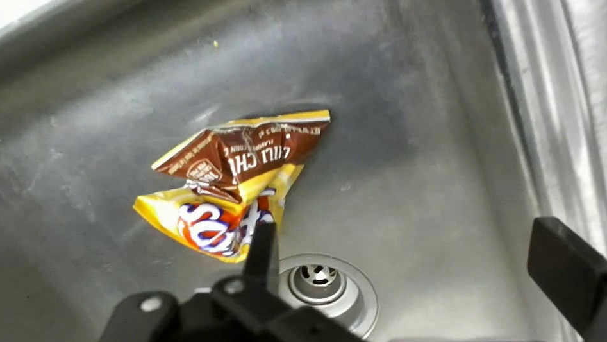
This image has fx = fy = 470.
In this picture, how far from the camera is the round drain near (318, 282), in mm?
426 mm
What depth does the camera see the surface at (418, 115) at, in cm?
32.9 cm
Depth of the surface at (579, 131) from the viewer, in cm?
19.4 cm
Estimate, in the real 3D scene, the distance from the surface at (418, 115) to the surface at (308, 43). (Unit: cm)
9.1 cm
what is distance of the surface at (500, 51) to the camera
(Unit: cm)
18.7 cm
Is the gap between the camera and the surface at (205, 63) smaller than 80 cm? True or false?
True
